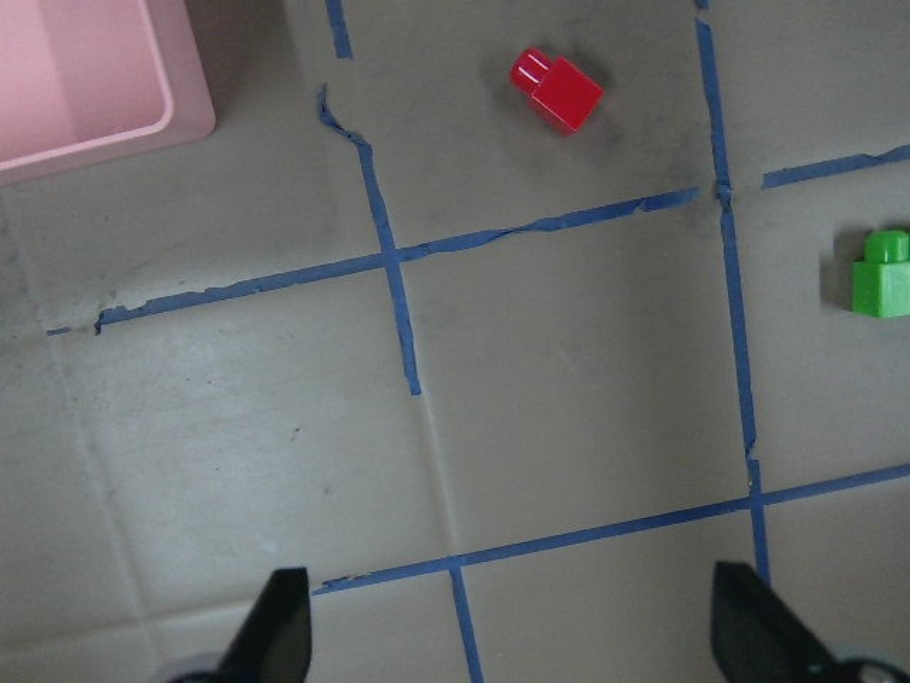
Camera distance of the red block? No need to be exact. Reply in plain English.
419mm, roughly.

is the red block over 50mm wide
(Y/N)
N

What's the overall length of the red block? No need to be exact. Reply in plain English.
Estimated 57mm.

